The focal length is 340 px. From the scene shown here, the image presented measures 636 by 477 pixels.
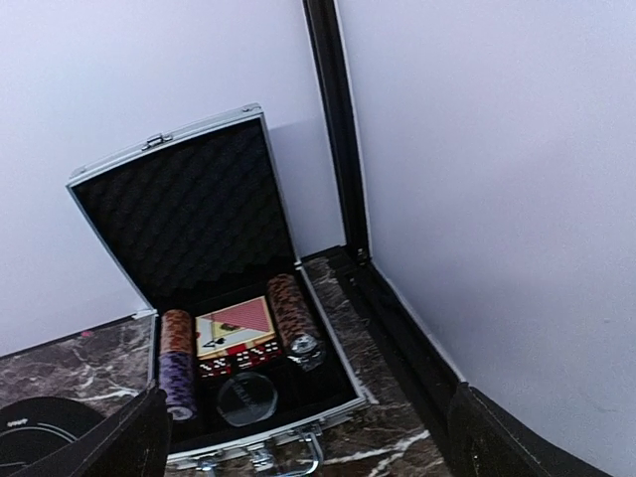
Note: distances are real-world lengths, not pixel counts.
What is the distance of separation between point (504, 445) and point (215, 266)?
0.361 metres

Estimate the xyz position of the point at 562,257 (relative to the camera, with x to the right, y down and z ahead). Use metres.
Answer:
(0.146, 0.011, 0.158)

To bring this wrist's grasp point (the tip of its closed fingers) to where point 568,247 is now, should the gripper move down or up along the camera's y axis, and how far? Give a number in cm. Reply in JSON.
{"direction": "up", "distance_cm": 4.7}

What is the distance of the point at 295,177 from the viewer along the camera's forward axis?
44.1cm

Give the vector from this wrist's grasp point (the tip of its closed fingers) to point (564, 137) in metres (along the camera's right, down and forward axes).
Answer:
(0.128, -0.103, 0.039)

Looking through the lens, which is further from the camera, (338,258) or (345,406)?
(338,258)

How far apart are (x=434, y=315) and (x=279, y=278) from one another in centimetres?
18.2

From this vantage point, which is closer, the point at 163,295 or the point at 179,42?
the point at 179,42

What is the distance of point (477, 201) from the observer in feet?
0.732

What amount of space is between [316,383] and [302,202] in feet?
0.804

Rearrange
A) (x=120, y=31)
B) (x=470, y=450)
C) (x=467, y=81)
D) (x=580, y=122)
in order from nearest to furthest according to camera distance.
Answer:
(x=470, y=450) → (x=580, y=122) → (x=467, y=81) → (x=120, y=31)

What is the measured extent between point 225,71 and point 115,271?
0.312 meters

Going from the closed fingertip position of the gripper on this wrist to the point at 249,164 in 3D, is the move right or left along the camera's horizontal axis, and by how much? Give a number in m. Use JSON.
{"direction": "left", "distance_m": 0.058}

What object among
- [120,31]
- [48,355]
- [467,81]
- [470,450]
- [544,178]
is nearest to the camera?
[470,450]

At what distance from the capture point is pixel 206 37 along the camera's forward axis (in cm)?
31.8

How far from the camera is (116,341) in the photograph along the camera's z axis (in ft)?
1.364

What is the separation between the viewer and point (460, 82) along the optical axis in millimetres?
194

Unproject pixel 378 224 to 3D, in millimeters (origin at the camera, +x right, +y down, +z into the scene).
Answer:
(88, -19, 427)

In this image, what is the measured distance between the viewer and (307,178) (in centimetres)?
44.7

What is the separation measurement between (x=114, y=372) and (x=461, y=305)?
415mm

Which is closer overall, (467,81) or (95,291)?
(467,81)

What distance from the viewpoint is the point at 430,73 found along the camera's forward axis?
21.9 centimetres

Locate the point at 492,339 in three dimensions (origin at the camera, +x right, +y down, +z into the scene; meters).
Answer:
(0.155, 0.085, 0.251)

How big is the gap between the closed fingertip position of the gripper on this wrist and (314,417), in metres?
0.191

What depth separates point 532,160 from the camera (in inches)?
6.32

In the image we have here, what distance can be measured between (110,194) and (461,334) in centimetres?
36.7

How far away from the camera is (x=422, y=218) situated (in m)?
0.312
